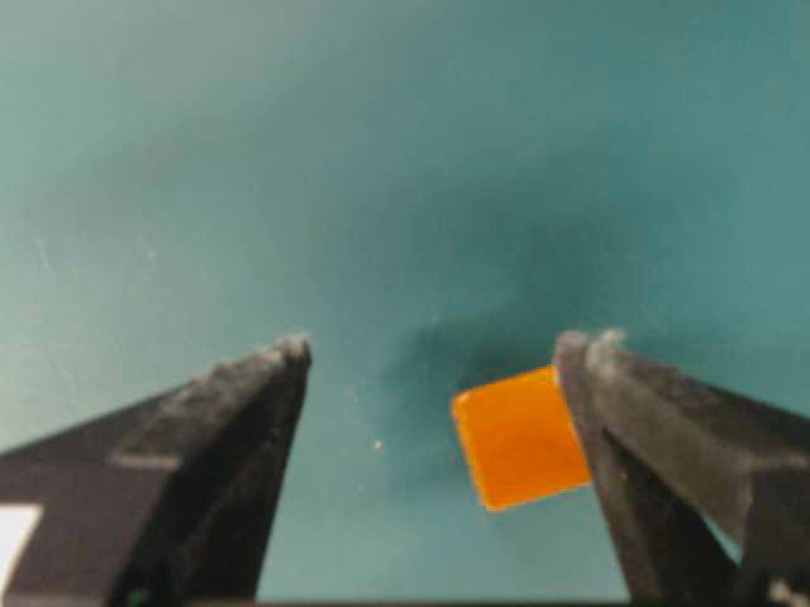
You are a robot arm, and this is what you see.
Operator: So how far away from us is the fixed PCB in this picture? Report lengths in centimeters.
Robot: I can't find the fixed PCB in this picture.
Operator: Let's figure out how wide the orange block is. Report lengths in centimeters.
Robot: 2.1 cm
